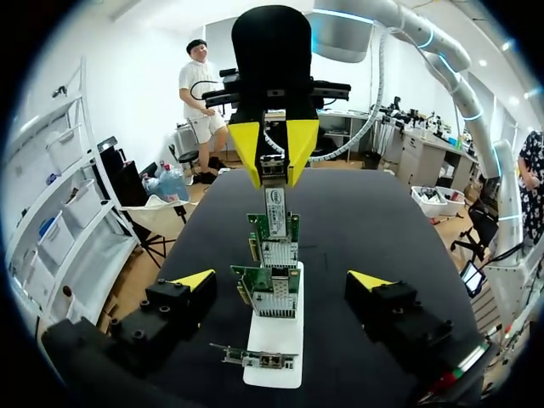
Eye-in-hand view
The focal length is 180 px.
Query: What is the depth value of the point at (279, 252)? A rough figure will do.
Result: In this image, the depth of the point at (279, 252) is roughly 25 cm.
Query: Give me the depth of the point at (358, 113). A rough figure will do.
Result: The distance from the camera to the point at (358, 113) is 218 cm.
Query: Of the point at (330, 182) and the point at (360, 112), which has the smaller depth?
Result: Of the point at (330, 182) and the point at (360, 112), the one in front from the camera's view is the point at (330, 182).
Query: Give me the range from the camera to the point at (352, 116). A rough figure will do.
Result: The distance from the camera to the point at (352, 116) comes out to 206 cm.
Query: Need depth of the point at (235, 215) from the camera. A rough figure will do.
Result: From where the picture was taken, the point at (235, 215) is about 46 cm away.
Query: What distance separates the point at (197, 337) from the camera? A rough figure will do.
Result: The depth of the point at (197, 337) is 21 cm.
